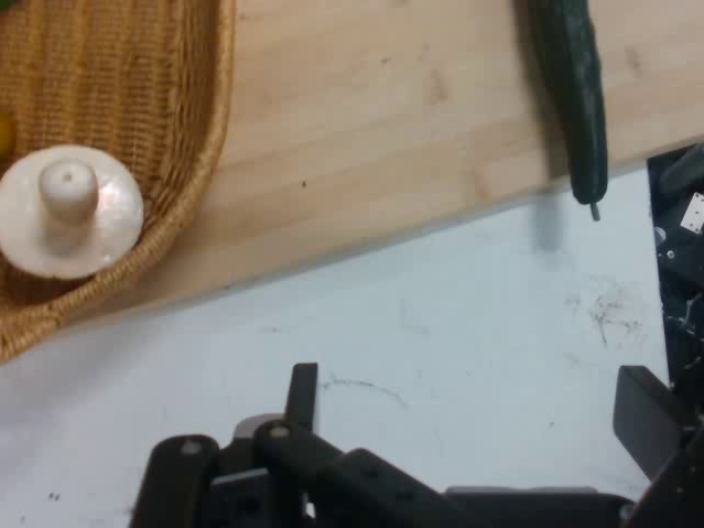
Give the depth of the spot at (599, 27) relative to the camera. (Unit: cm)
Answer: 43.1 cm
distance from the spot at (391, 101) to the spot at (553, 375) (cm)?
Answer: 19.3 cm
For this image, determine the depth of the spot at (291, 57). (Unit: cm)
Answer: 42.6 cm
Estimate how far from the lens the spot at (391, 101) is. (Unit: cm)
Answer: 41.9 cm
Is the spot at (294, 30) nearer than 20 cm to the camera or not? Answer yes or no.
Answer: No
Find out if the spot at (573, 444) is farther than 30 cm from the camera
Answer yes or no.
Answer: Yes
